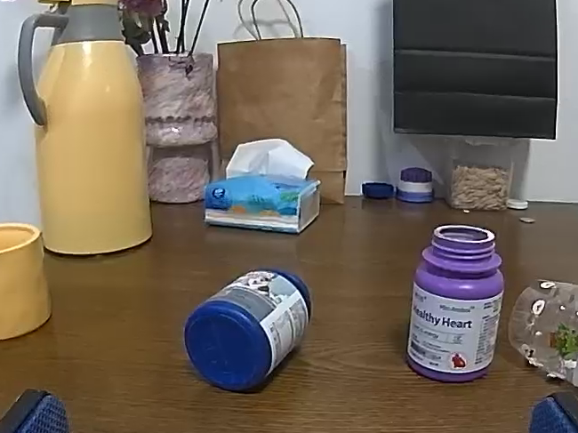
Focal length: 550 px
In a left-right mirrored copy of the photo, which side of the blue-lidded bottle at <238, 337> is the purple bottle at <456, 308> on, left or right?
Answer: left
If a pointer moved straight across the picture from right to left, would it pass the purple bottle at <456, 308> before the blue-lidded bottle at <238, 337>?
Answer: yes
